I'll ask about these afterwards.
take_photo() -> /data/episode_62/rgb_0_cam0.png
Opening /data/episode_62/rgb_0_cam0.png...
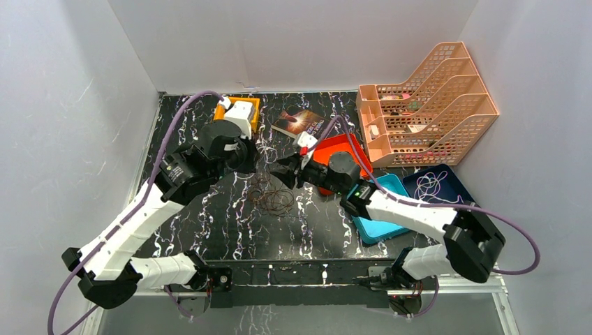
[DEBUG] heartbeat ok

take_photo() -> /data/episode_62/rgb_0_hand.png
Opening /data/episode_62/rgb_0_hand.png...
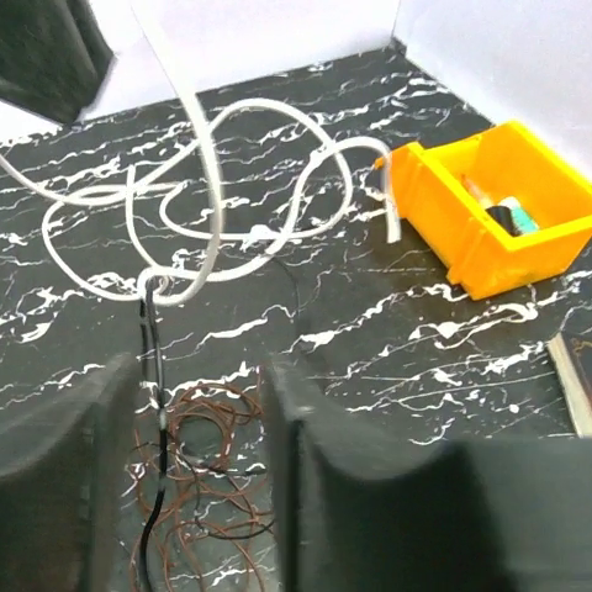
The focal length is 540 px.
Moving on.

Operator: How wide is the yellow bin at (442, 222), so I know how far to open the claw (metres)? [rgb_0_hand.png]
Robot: around 0.138 metres
